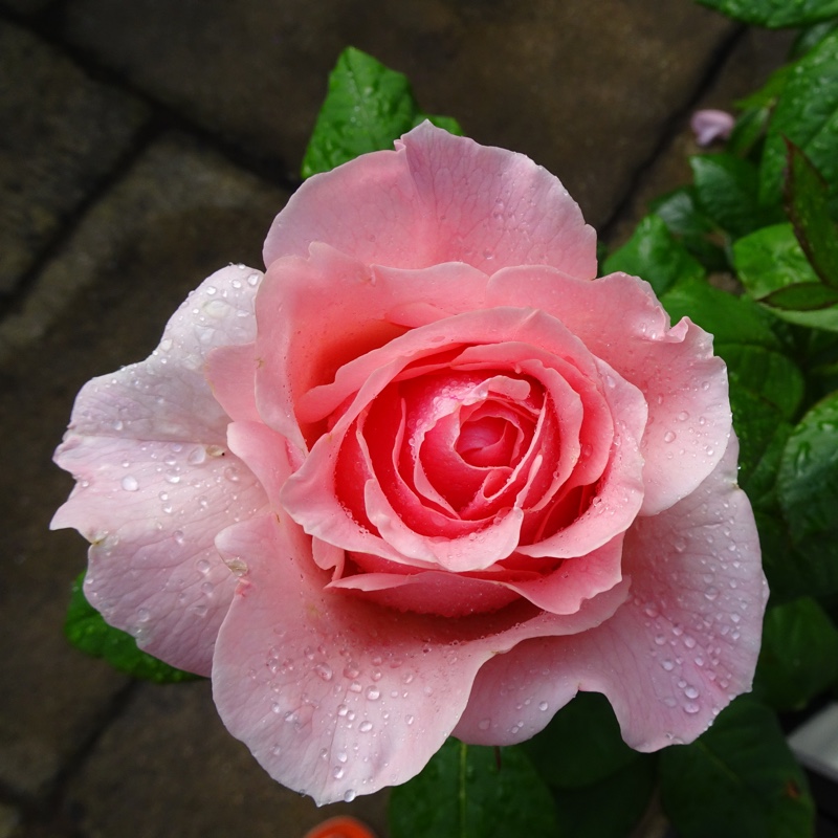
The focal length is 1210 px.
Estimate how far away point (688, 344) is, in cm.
17.0
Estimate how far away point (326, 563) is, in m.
0.170
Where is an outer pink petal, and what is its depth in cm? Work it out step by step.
Pixel: (348, 667)
Endpoints: (216, 658), (605, 617)
Size in pixels = √((605 - 216)² + (658 - 617)²) = 391 px
Real size ≈ 5.3 cm
Distance from the camera = focal length × real size / size in pixels = 1210 × 5.3 / 391 = 16.4 cm
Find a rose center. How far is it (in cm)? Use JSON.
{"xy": [486, 442], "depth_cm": 17.3}
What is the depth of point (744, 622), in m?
0.169
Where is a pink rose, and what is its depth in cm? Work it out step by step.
Pixel: (425, 480)
Endpoints: (69, 433), (755, 532)
Size in pixels = √((755 - 69)² + (532 - 433)²) = 693 px
Real size ≈ 9.7 cm
Distance from the camera = focal length × real size / size in pixels = 1210 × 9.7 / 693 = 16.9 cm
